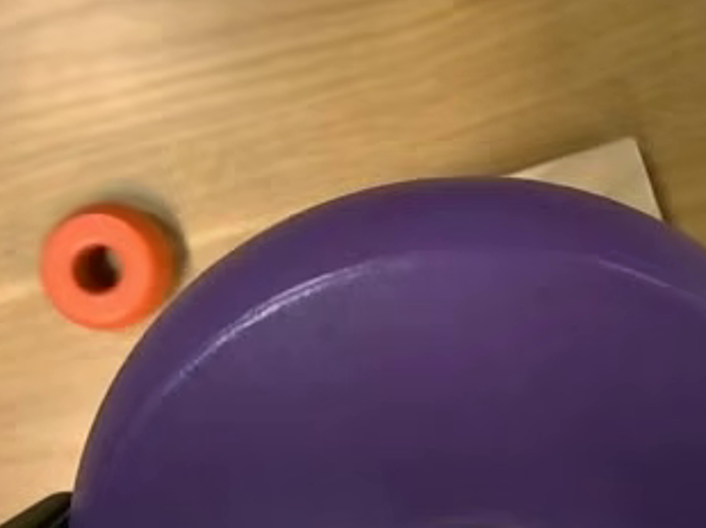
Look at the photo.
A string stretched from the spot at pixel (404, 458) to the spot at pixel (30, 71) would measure 28.9 cm.
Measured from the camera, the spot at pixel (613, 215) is 7.8 cm away.
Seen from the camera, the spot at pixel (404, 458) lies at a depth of 7.7 cm.
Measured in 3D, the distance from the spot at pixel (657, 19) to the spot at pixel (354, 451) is 27.0 cm.
